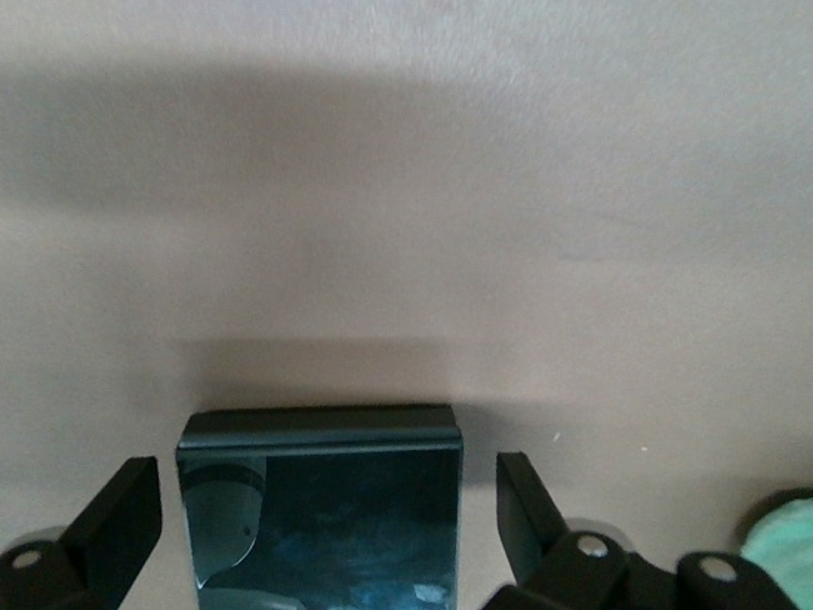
Figure out the distance from the fingertips to the phone at <320, 505>. (Unit: millimetres) A rough figure will do.
Roughly 24 millimeters.

